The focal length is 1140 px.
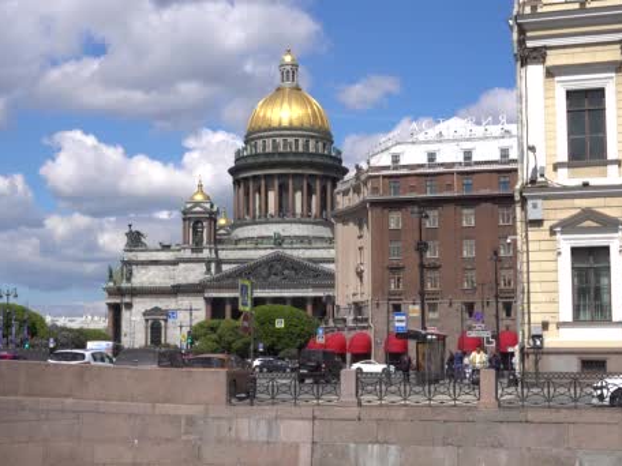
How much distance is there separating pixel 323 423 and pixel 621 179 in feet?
41.1

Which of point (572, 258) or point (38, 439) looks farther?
point (572, 258)

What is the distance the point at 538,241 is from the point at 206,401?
11.9m

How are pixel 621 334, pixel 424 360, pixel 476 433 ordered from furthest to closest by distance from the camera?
pixel 424 360, pixel 621 334, pixel 476 433

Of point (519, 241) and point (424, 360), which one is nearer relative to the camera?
point (519, 241)

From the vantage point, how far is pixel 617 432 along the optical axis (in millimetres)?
24014

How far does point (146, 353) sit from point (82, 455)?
22940 millimetres

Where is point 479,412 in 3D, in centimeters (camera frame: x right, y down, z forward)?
(366, 390, 2491)

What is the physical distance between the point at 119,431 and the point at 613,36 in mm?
18126

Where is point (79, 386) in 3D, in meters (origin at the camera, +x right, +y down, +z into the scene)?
(-5.27, 3.50, 25.82)

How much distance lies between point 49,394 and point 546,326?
14557 millimetres

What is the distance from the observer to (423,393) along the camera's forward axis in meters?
26.5

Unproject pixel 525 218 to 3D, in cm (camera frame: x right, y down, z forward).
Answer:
(626, -42, 3340)

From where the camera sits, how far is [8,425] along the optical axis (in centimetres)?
2492

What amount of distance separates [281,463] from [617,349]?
37.8 feet

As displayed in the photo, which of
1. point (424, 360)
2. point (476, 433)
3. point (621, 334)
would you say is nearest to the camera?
point (476, 433)

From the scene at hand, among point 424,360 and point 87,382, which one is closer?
point 87,382

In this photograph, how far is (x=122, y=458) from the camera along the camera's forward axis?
25642 mm

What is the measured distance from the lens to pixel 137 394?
25885mm

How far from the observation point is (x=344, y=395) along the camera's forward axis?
84.8 feet

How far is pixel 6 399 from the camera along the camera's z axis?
25.0 meters

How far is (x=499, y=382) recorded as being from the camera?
96.5ft

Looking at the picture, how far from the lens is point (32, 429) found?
25229 mm
